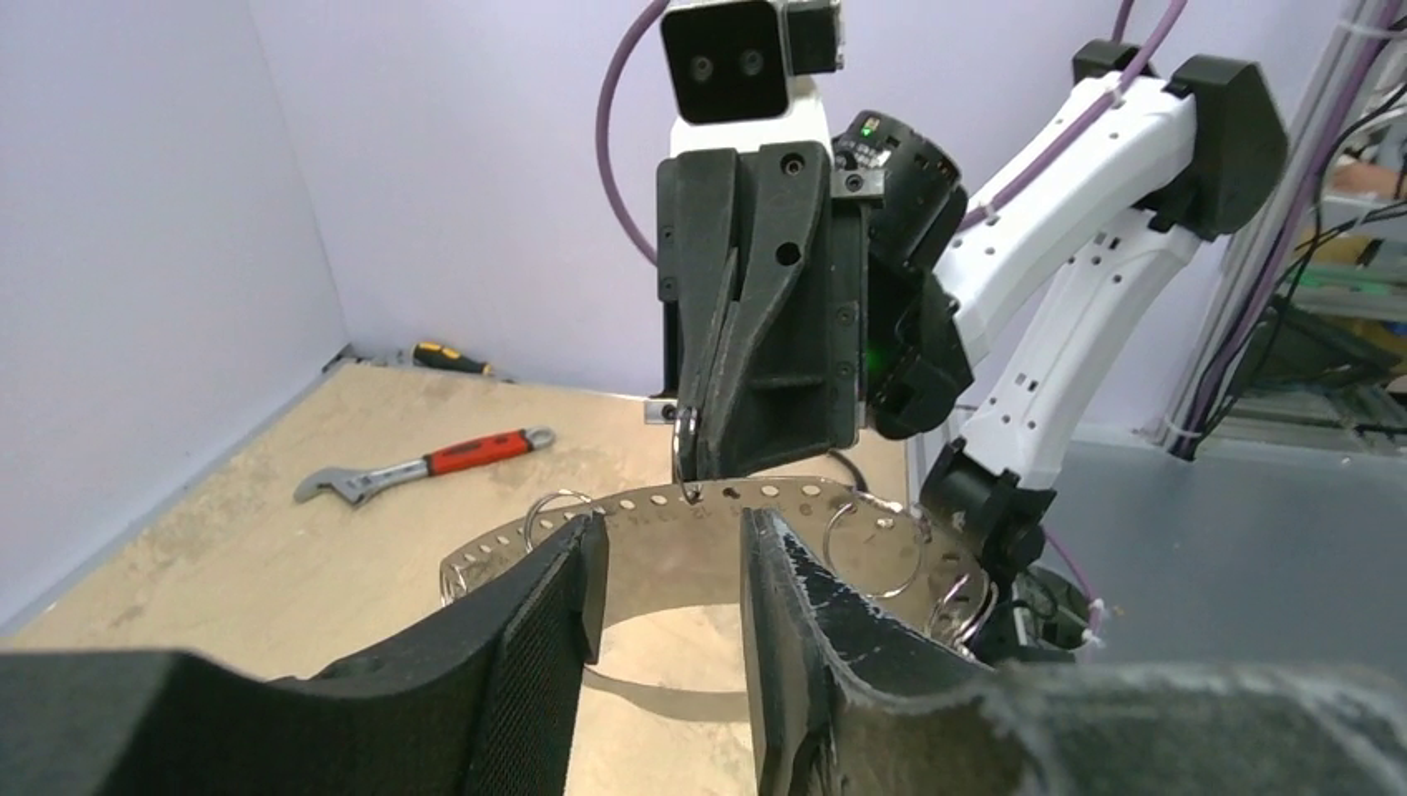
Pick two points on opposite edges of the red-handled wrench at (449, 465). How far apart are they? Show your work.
True size ≈ 25.2 cm
Opposite edges: (294, 497), (549, 445)
Size in pixels = √((549 - 294)² + (497 - 445)²) = 260 px
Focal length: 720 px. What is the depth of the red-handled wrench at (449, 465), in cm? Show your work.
Distance from the camera = focal length · true size / size in pixels = 720 · 25.2 / 260 = 69.8 cm
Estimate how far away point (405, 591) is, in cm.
60.7
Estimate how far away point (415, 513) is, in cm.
68.7
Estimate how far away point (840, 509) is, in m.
0.177
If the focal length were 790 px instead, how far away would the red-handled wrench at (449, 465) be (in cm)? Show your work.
Distance from the camera = focal length · true size / size in pixels = 790 · 25.2 / 260 = 76.6 cm
